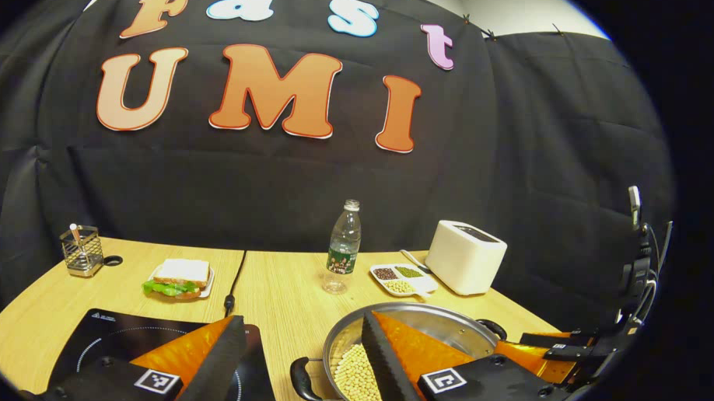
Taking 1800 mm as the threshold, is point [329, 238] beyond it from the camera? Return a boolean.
false
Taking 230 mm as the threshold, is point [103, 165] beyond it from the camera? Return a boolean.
true
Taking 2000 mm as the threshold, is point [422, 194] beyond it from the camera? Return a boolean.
false
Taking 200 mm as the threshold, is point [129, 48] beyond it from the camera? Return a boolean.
true
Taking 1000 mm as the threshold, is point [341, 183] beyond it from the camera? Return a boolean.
false
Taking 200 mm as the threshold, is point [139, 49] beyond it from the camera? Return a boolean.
true
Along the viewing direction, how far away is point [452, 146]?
845 mm
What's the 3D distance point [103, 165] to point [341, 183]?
757 mm
